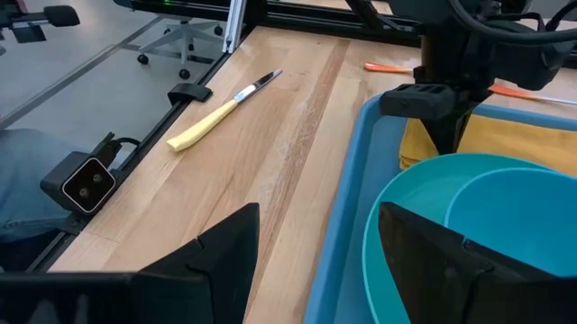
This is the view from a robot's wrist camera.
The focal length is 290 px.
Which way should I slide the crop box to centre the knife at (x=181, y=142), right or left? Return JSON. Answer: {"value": "left"}
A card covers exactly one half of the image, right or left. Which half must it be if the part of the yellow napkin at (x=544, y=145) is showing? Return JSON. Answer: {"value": "left"}
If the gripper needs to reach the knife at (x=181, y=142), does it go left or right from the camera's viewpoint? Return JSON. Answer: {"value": "left"}
